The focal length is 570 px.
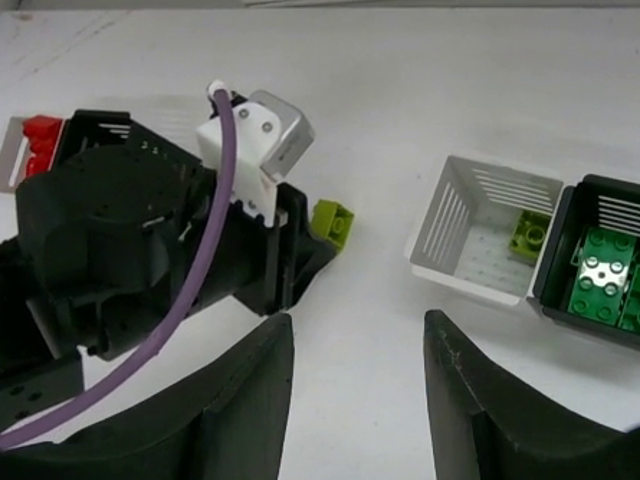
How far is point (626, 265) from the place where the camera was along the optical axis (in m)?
0.354

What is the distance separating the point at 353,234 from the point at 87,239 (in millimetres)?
258

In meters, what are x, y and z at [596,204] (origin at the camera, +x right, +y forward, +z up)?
(0.171, 0.336, 0.022)

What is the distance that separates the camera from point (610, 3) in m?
0.446

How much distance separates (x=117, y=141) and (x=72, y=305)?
0.323m

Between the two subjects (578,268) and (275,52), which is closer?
(578,268)

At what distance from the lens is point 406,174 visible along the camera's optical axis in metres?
0.483

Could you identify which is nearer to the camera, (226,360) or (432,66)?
(226,360)

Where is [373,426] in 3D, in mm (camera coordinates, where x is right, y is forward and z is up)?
(42, 441, -146)

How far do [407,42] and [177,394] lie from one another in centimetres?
48.2

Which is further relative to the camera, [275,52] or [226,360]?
[275,52]

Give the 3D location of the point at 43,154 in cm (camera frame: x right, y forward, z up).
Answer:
(-24.9, 54.1, 7.7)

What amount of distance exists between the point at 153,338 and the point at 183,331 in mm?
261

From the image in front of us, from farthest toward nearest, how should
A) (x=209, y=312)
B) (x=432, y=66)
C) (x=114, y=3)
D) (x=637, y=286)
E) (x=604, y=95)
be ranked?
(x=114, y=3) → (x=209, y=312) → (x=432, y=66) → (x=604, y=95) → (x=637, y=286)

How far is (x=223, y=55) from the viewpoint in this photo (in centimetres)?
61.4

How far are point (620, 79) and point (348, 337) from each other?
297 mm

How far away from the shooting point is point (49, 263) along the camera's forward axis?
0.880 feet

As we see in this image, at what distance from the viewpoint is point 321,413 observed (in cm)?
46.4

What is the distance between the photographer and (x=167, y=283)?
313 mm

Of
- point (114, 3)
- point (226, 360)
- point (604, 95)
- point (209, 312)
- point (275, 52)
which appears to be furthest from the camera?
point (114, 3)

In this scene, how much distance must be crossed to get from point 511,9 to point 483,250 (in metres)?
0.216

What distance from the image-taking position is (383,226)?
0.481 meters

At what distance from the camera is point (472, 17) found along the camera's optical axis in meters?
0.493
